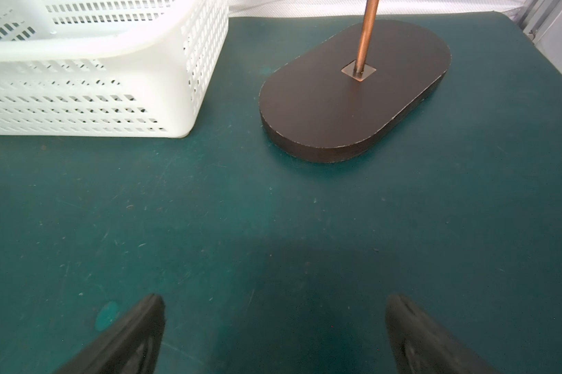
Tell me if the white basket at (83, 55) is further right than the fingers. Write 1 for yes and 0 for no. 0
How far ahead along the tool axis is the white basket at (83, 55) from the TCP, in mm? 107
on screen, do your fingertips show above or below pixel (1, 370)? above
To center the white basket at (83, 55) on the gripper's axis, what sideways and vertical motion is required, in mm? left 125, up 88
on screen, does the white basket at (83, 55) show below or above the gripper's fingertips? above
